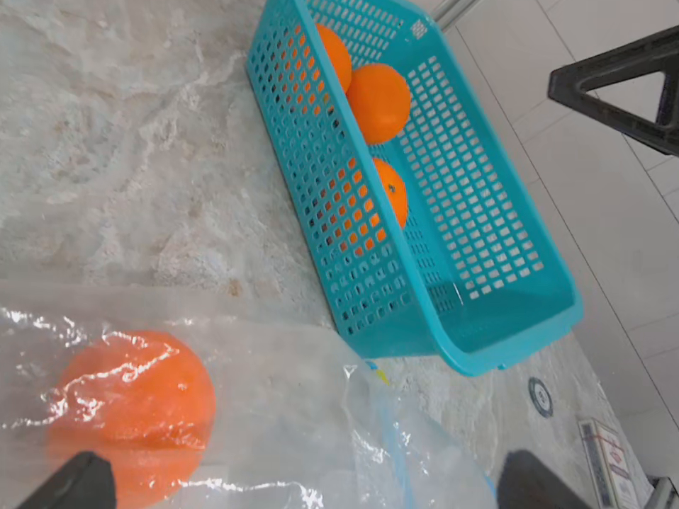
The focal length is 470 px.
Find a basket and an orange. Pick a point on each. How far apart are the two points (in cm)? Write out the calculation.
Basket: at (464, 289), depth ≈ 50.7 cm
Orange: at (379, 92), depth ≈ 45.7 cm
Offset across the image ≈ 21.2 cm
Depth offset = 50.7 − 45.7 = 5.0 cm
Straight-line distance = √(offset across the image² + depth offset²) = √(21.2² + 5.0²) = 21.8 cm
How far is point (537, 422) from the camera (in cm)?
49.4
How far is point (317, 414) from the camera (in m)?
0.323
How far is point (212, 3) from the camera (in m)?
0.475
